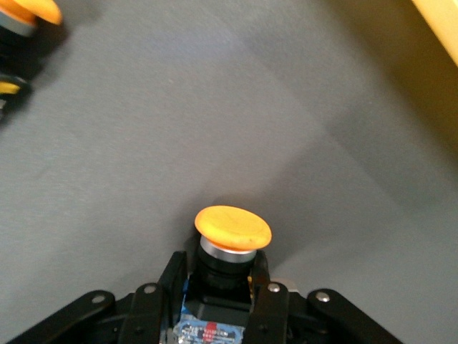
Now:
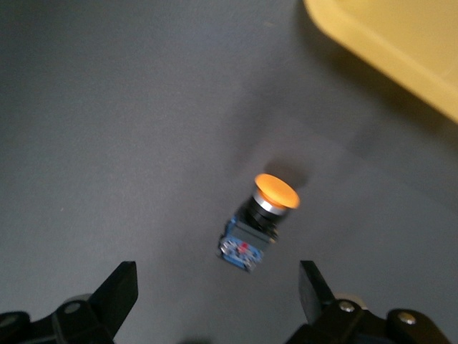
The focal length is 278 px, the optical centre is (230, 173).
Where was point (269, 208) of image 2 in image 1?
moved
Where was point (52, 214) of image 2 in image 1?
out of view
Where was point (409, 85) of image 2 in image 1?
out of view
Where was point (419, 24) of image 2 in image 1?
out of view
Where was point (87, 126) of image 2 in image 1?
out of view
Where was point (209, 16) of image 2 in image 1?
out of view
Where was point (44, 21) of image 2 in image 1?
out of view
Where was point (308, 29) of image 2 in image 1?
out of view
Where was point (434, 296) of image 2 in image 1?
[293, 275]
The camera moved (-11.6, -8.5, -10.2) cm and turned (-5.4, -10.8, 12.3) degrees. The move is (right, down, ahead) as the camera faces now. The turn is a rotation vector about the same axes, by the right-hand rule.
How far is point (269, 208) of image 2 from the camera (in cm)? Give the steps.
Match in image 1: it moved, so can't triangulate
Depth ≈ 20.6 cm
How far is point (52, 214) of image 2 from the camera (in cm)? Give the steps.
Match in image 1: out of view, so can't triangulate
Depth ≈ 25.1 cm
